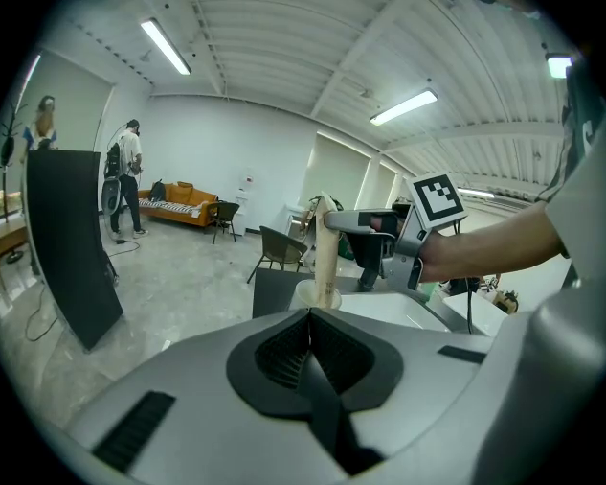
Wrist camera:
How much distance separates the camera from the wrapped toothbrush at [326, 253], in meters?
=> 0.22
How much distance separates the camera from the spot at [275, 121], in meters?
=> 2.41
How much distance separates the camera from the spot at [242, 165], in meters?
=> 2.57
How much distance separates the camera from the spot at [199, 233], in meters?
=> 2.26
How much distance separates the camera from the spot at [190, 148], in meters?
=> 2.16
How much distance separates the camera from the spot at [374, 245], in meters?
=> 0.20
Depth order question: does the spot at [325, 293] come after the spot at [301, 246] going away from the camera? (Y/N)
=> N.
